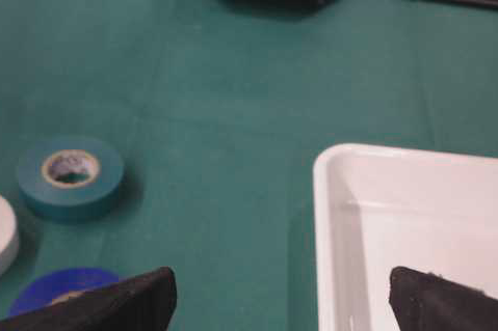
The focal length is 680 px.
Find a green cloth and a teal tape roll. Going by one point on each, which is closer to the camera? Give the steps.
Green cloth: pixel (219, 98), depth: about 55.3 cm
Teal tape roll: pixel (69, 175), depth: about 45.9 cm
Compare the depths: 45.9 < 55.3
Closer: teal tape roll
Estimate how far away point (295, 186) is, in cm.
50.0
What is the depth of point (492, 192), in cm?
49.7
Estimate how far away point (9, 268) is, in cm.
41.4
